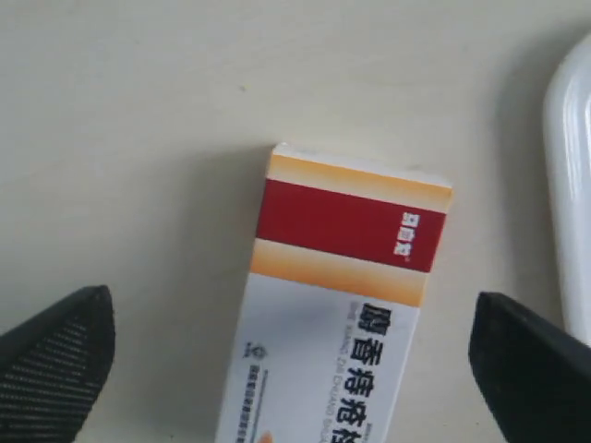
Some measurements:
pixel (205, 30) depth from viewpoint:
0.170 m
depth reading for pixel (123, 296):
0.191 m
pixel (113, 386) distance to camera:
0.199 m
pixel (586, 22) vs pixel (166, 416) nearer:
Pixel (586, 22)
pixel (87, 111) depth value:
0.179 m
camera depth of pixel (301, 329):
0.154 m
